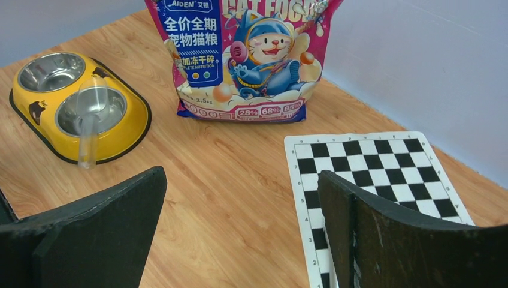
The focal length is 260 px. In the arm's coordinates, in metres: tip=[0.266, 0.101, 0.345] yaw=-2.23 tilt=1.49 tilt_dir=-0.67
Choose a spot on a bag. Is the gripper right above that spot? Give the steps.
Bag: at (245, 45)
Going straight down, the gripper lands at: (233, 270)
Offset right in the image ≈ 0.005 m
Offset up in the image ≈ 0.320 m
Image right, in the arm's axes = (cos(yaw), sin(yaw)) = (cos(-2.23), sin(-2.23)) = (-0.612, -0.790)
Image up, in the arm's axes = (-sin(yaw), cos(yaw)) = (0.790, -0.612)
Move = offset right × image right + offset up × image up = 0.005 × (-0.612, -0.790) + 0.320 × (0.790, -0.612) = (0.250, -0.200) m
Target = tip + move = (0.266, 0.101) + (0.250, -0.200) = (0.516, -0.099) m
Distance to move = √(0.250² + (-0.200)²) = 0.320 m
Lined up (within 0.02 m)? 0.320 ≥ 0.02, so no
